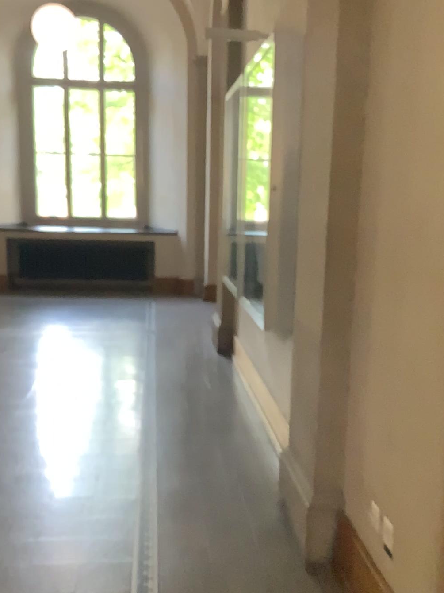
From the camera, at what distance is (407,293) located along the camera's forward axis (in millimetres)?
2116

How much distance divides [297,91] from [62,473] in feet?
7.06

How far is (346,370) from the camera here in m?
2.66

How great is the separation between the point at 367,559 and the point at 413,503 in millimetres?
437

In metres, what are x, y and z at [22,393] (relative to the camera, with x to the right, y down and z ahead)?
(-1.38, 0.67, 4.93)

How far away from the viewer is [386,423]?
227cm

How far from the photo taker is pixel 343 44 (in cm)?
258

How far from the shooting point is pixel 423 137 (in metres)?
1.98

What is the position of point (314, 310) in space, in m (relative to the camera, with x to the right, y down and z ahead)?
(0.35, 0.05, 2.73)

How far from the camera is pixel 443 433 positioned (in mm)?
1823

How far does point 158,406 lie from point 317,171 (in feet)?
7.90

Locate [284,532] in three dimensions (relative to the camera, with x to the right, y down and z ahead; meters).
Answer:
(0.26, 1.00, 2.99)

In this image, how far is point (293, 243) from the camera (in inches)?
129

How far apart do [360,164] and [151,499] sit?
1.78m

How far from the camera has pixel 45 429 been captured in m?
4.18

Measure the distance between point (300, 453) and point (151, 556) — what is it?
720 millimetres

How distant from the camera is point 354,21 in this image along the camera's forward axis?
2.52 meters
